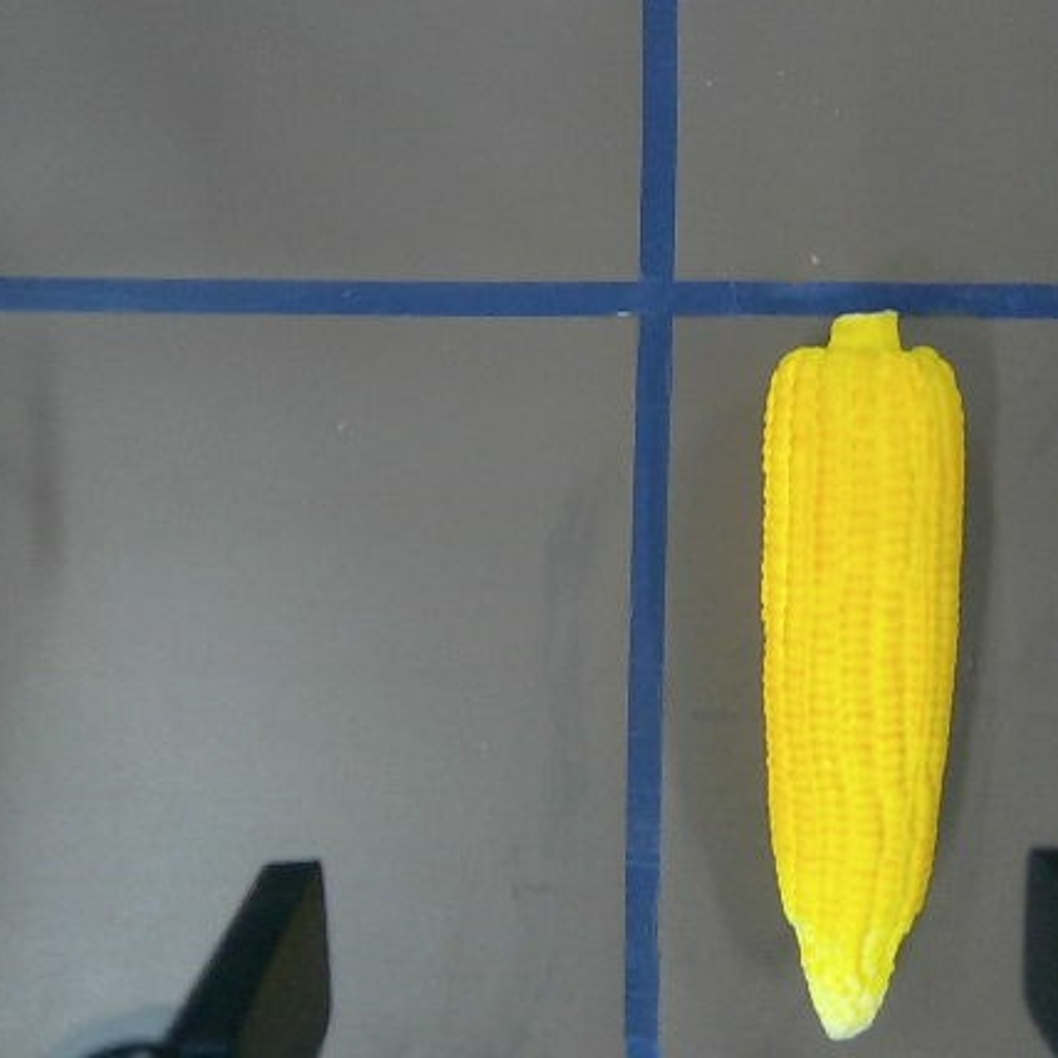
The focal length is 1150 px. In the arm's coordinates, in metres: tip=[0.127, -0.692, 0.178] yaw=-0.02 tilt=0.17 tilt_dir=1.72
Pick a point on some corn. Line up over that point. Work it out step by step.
Corn: at (861, 414)
Spot straight below the gripper: (650, 710)
Offset right in the picture ≈ 0.052 m
Offset up in the picture ≈ 0.078 m
Picture right, in the arm's axes = (cos(yaw), sin(yaw)) = (cos(-0.02), sin(-0.02)) = (1.000, -0.020)
Picture up, in the arm's axes = (-sin(yaw), cos(yaw)) = (0.020, 1.000)
Move = offset right × picture right + offset up × picture up = 0.052 × (1.000, -0.020) + 0.078 × (0.020, 1.000) = (0.054, 0.077) m
Goal = tip + move = (0.127, -0.692) + (0.054, 0.077) = (0.181, -0.615) m
Length of the move = √(0.054² + 0.077²) = 0.094 m
Lined up before the move (within 0.02 m)? 0.094 ≥ 0.02, so no
